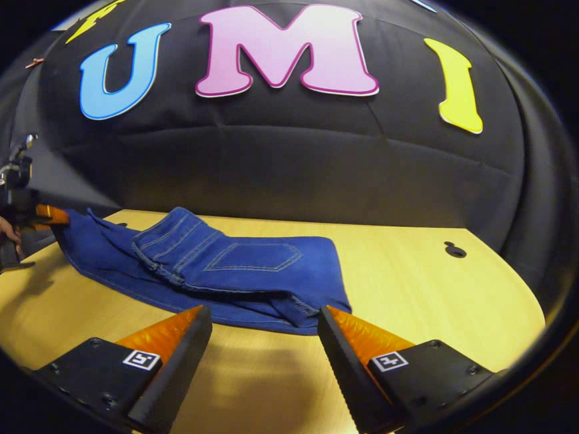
Prompt: From the camera's point of view, is the surface at column 112, row 349 or the surface at column 198, row 196 farther away? Reply in plain English.
Response: That's the surface at column 198, row 196.

Prompt: From where the camera stands, is the surface at column 223, row 133 or the surface at column 189, row 207 closer? Reply in plain English.
Response: The surface at column 223, row 133 is closer.

Prompt: Estimate the distance from the camera to the surface at column 172, row 190. Reply in plain English.
Response: Looks like 48.5 cm.

Prompt: Give me the depth of the surface at column 440, row 212. Reply in plain English.
Response: Roughly 44.5 cm from the viewpoint.

